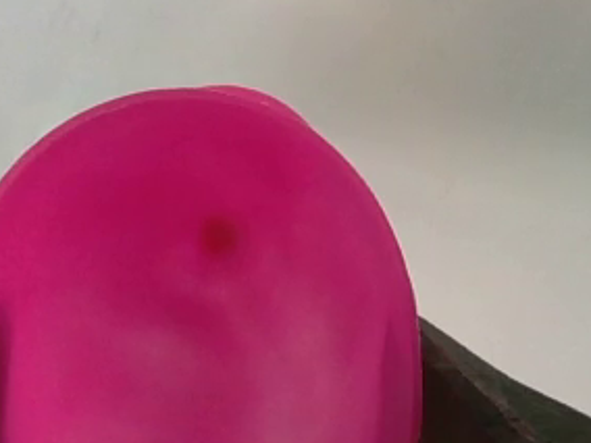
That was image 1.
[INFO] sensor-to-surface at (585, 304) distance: 39.3 centimeters
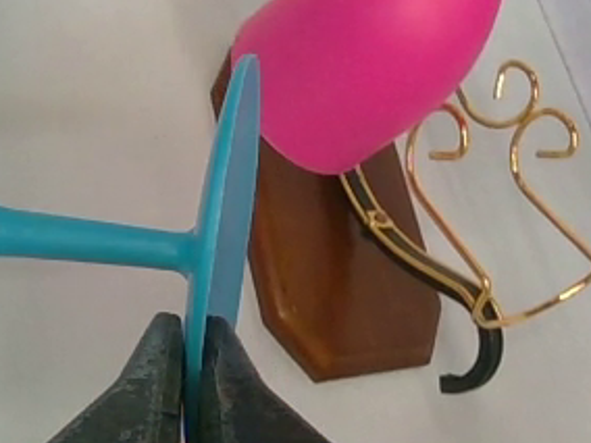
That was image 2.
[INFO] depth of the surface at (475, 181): 62.6 centimeters
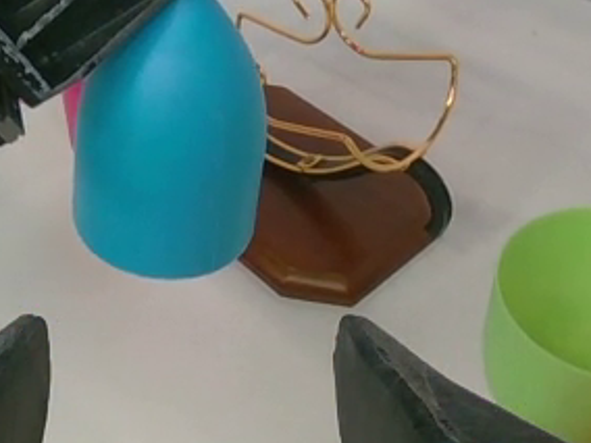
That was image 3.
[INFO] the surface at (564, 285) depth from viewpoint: 36.8 centimeters
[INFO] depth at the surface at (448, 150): 61.6 centimeters
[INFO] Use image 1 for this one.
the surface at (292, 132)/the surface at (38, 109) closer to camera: the surface at (292, 132)
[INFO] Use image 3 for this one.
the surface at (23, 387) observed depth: 12.0 centimeters
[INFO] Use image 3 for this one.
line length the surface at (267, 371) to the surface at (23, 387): 37.5 centimeters
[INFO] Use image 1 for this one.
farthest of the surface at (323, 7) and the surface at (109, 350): the surface at (323, 7)
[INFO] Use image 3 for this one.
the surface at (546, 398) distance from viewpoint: 32.2 centimeters
